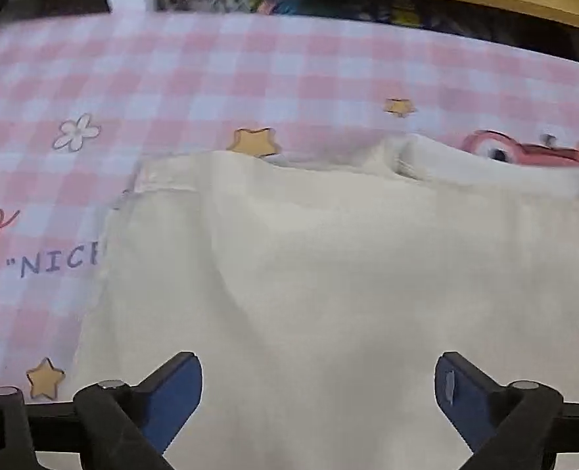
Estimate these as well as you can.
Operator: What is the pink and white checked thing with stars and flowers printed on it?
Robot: It looks like a patterned tablecloth or sheet covering the surface.
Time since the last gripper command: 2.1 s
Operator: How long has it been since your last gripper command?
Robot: It has been 2.1 seconds since my last gripper command.
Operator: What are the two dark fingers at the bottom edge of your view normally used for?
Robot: They are used for gripping and picking up objects.
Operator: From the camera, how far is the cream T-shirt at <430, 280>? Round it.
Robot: Depth: 25cm.
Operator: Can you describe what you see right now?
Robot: A plain cream piece of fabric, possibly a garment, lies on a pink checked cloth printed with stars and flowers, with my two dark gripper fingers at the bottom of the view.
